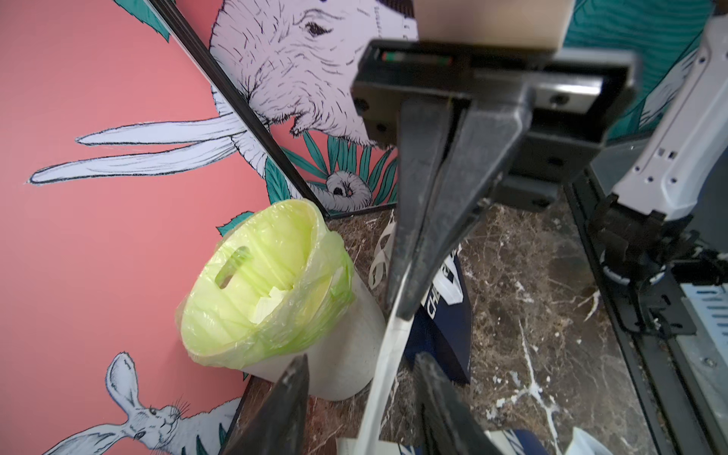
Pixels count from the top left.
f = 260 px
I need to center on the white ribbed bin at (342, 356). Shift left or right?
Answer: Left
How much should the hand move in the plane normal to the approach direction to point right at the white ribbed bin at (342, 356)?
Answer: 2.4 centimeters left / 28.4 centimeters down
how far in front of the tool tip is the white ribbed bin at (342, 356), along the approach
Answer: 21.5 centimeters
